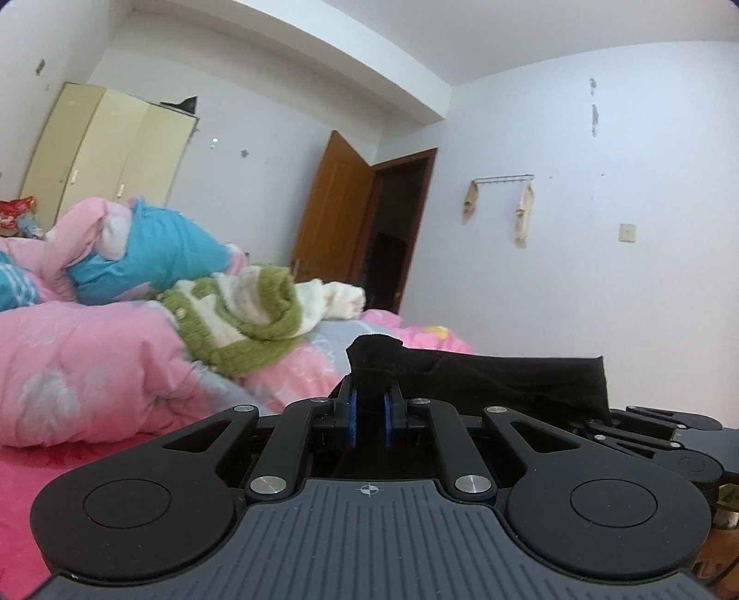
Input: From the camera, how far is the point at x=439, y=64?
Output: I'd say 2152mm.
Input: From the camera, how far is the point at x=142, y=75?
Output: I'd say 1690mm.
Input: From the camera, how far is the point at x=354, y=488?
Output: I'd say 63mm.
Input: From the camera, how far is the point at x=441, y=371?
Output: I'd say 176mm.
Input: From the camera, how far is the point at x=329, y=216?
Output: I'd say 2567mm.
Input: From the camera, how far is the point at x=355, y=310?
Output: I'd say 804mm.
